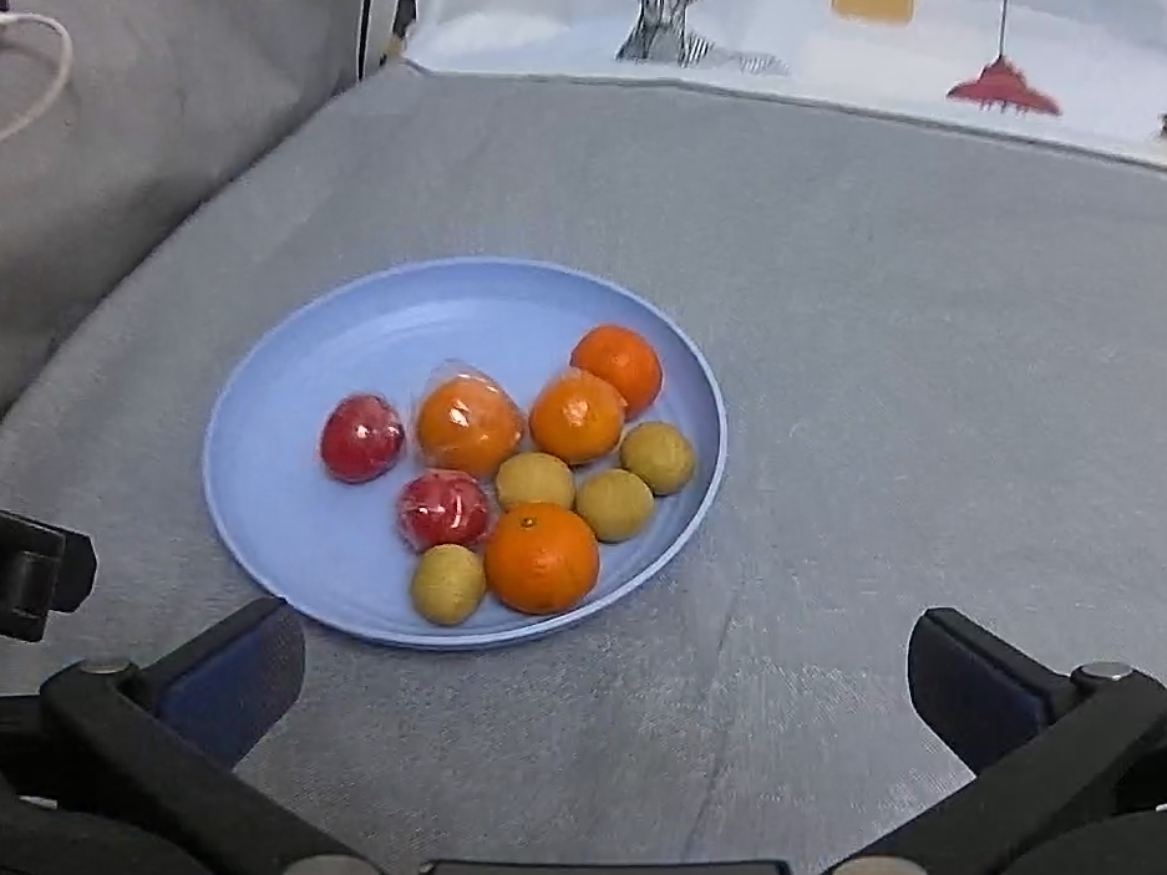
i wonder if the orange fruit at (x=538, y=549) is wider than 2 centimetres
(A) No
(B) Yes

B

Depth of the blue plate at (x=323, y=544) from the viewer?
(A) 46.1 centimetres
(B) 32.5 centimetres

B

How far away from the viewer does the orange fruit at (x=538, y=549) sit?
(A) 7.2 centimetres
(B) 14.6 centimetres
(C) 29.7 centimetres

C

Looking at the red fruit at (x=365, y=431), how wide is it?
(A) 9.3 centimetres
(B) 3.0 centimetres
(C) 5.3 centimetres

B

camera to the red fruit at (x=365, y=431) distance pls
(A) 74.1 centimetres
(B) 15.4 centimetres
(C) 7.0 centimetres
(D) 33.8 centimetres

D

